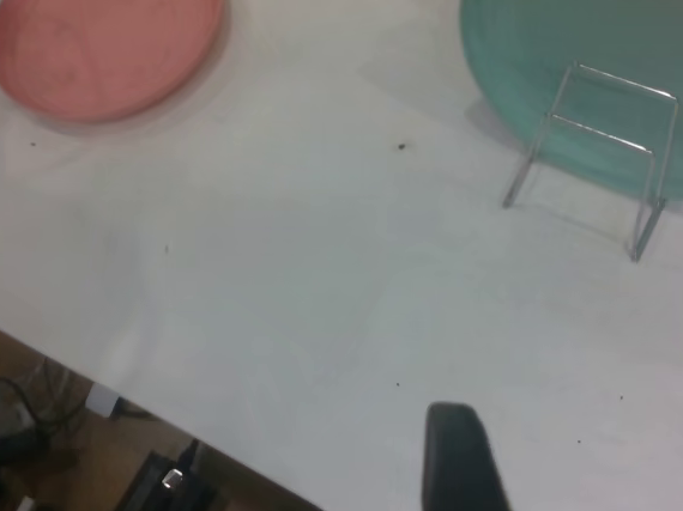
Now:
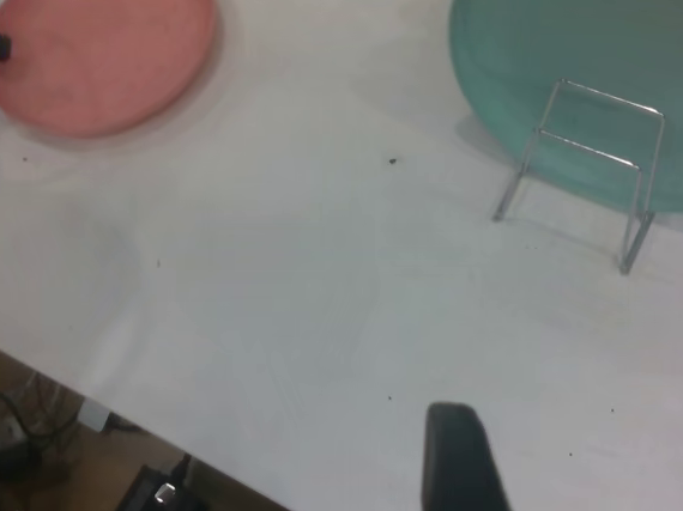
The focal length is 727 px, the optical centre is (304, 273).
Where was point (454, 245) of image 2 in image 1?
[463, 232]
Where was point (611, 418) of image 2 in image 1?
[621, 406]
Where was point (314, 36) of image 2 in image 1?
[322, 20]
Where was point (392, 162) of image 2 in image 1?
[400, 147]
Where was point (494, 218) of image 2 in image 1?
[504, 204]
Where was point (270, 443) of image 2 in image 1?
[277, 429]
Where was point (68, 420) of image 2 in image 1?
[77, 406]
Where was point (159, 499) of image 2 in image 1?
[167, 485]
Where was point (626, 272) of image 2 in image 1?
[636, 259]
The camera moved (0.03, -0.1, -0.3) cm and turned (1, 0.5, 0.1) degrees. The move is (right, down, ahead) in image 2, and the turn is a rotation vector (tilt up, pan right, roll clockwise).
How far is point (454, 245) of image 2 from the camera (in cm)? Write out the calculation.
Same point in image 1: (463, 232)
Lens distortion: small
With the camera's turn undone = (463, 232) rotated by (-1, -0.5, -0.1) degrees = (456, 245)
Parallax in x = 456 - 454 = 2 px, too small to triangulate
Estimated depth: about 48.6 cm
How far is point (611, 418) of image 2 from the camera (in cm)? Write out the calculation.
Same point in image 1: (621, 406)
Lens distortion: small
With the camera's turn undone = (621, 406) rotated by (-1, -0.5, -0.1) degrees = (615, 418)
Parallax in x = 615 - 611 = 4 px, too small to triangulate
Estimated depth: about 41.9 cm
